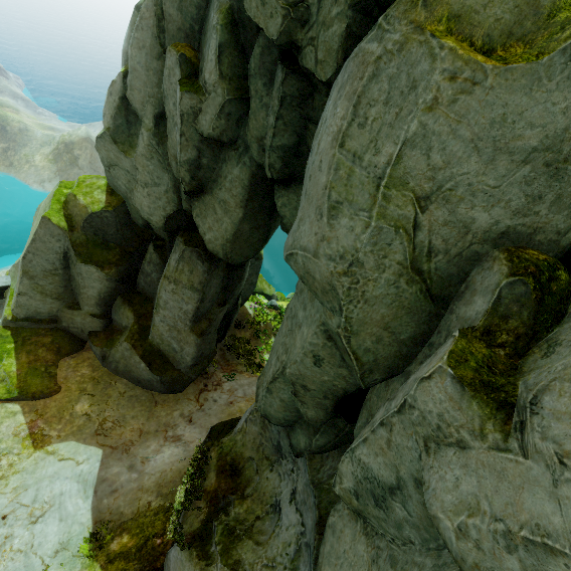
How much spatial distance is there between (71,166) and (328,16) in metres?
46.4

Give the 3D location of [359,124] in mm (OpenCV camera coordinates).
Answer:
(719, -1577, 3135)

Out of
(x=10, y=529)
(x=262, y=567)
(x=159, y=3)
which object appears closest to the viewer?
(x=262, y=567)

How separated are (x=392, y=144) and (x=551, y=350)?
2117 millimetres

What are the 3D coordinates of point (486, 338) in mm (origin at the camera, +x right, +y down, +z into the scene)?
(1750, 459, 2857)

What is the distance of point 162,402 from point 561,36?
1495cm

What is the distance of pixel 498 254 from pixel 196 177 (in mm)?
7908

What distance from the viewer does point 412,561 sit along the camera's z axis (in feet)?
10.2

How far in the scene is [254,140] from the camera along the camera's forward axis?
22.9 feet

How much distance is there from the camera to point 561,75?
2.56m

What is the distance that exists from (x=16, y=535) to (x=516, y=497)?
13.5 metres

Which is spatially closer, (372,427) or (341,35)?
(372,427)

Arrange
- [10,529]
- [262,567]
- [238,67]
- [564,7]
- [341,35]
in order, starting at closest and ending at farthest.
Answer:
[564,7], [341,35], [262,567], [238,67], [10,529]

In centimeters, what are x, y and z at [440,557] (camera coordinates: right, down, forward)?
(136, 238, 289)

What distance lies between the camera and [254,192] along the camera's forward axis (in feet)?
27.7

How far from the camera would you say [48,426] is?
458 inches

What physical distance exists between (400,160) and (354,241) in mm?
837

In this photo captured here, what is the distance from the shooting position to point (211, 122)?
7626 millimetres

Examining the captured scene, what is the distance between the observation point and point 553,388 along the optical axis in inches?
81.9

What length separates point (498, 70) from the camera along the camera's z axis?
2.55 metres

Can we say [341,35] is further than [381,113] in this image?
Yes

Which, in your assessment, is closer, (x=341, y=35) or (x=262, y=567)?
(x=341, y=35)

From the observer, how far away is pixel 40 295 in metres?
13.4
